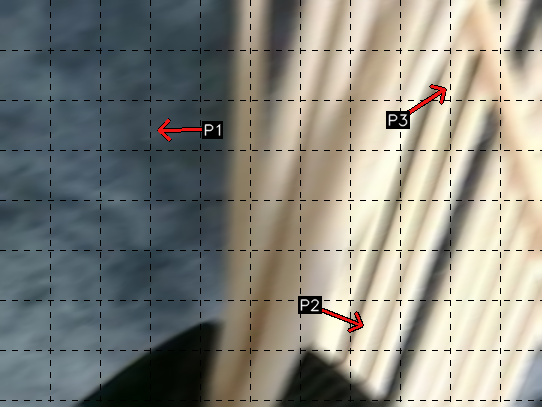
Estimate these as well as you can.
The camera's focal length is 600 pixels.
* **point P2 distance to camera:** 14.1 cm
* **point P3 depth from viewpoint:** 13.4 cm
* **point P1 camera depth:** 12.9 cm
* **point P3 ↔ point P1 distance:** 6.3 cm
